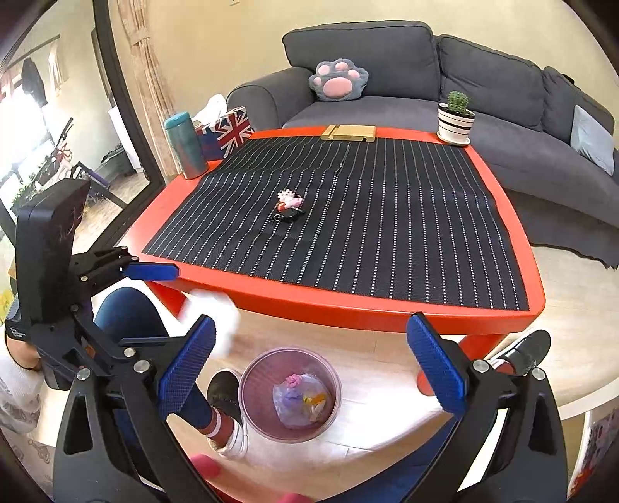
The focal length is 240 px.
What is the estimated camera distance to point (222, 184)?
17.66 inches

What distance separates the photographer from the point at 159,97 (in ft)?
3.376

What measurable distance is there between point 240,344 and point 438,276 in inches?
25.87

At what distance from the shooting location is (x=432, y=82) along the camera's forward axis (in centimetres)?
86.3

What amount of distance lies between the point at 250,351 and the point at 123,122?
1.651 m

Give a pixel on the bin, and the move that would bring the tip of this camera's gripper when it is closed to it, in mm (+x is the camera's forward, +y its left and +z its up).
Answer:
(290, 394), offset (421, 51, -344)

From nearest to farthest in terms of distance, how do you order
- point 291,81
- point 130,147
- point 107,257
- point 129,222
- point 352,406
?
point 107,257
point 352,406
point 291,81
point 129,222
point 130,147

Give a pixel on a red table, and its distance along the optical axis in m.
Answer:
(387, 309), 0.226 m

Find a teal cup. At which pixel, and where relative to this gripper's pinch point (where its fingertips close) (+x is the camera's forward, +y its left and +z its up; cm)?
(185,145), offset (31.9, 28.0, 27.5)

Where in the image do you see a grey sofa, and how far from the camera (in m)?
[425, 69], 0.822 m

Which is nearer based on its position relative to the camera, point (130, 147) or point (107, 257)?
point (107, 257)

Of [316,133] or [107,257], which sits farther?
[316,133]

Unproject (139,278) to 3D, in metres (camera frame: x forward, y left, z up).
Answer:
(0.190, 0.167, -0.027)

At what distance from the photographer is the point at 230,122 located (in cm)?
53.6

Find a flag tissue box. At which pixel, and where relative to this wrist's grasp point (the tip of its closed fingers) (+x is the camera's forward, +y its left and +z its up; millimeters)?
[226,131], offset (403, 213, 343)

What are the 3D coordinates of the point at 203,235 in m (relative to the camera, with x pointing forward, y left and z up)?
(0.347, 0.166, 0.024)

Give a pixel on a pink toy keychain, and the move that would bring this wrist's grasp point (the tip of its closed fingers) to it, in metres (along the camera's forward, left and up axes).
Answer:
(288, 204), offset (0.217, 0.032, 0.104)

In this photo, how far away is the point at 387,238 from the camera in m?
0.291

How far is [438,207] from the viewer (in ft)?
1.038

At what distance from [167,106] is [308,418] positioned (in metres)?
1.727

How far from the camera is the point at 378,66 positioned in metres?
0.863

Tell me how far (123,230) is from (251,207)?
4.680ft

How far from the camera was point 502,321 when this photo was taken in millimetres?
195
